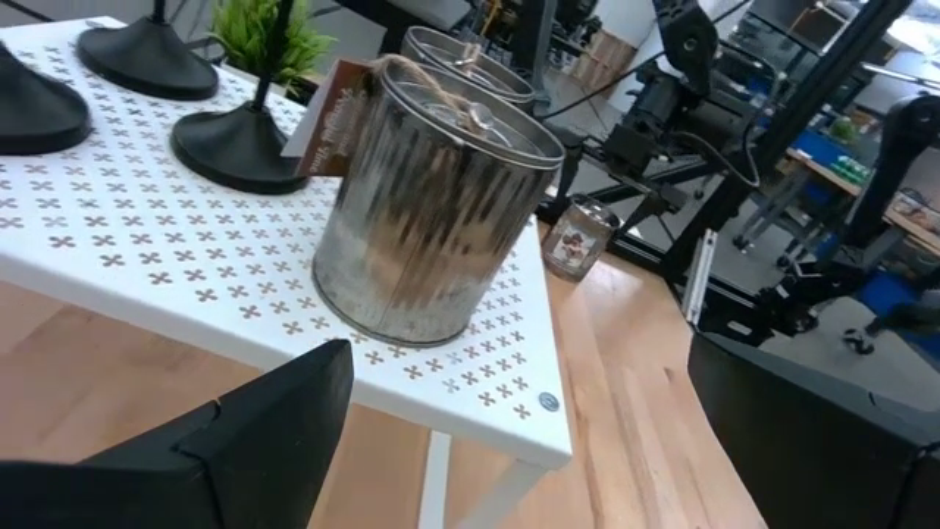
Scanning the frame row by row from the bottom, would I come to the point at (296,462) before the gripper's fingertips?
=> yes
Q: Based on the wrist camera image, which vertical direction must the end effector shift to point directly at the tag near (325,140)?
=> up
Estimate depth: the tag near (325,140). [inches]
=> 7.4
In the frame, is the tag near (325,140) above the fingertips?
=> yes
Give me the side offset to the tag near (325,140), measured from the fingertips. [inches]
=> left: 2.7
